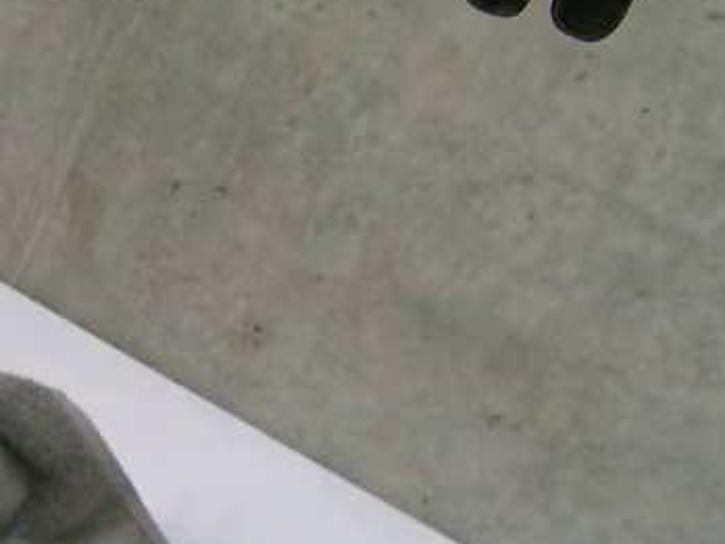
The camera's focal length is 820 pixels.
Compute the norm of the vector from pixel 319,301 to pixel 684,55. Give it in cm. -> approximately 32.2 centimetres
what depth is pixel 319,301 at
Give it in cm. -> approximately 66.8 centimetres
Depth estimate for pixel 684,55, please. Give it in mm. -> approximately 597 millimetres
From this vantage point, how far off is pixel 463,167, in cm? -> approximately 63.1 centimetres
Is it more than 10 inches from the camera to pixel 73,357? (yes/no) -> yes
